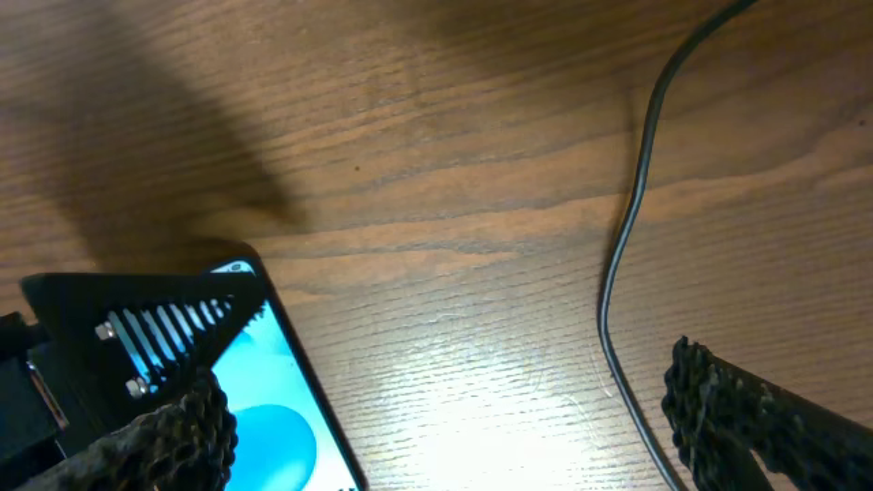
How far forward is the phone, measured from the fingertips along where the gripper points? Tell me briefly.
10.1 centimetres in the pointing direction.
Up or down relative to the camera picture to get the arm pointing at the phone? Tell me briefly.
Should be down.
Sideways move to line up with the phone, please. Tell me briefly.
Roughly 7.7 centimetres to the left.
